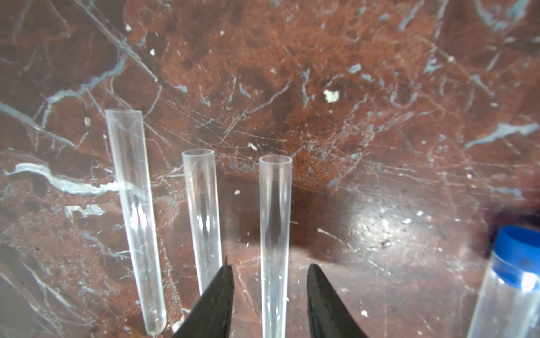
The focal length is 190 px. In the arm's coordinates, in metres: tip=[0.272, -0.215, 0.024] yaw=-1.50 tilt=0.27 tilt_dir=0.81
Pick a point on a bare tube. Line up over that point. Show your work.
Bare tube: at (275, 211)
Spot straight below the gripper: (274, 254)
Offset right in the image ≈ 0.001 m
Offset up in the image ≈ 0.026 m
Image right, in the arm's axes = (cos(yaw), sin(yaw)) = (cos(-1.50), sin(-1.50)) = (0.071, -0.997)
Image up, in the arm's axes = (-sin(yaw), cos(yaw)) = (0.997, 0.071)
Move = offset right × image right + offset up × image up = 0.001 × (0.071, -0.997) + 0.026 × (0.997, 0.071) = (0.026, 0.001) m
Target = tip + move = (0.272, -0.215) + (0.026, 0.001) = (0.298, -0.214) m
Distance to move = √(0.026² + 0.001²) = 0.026 m
Lined up before moving (within 0.02 m)? 0.026 ≥ 0.02, so no
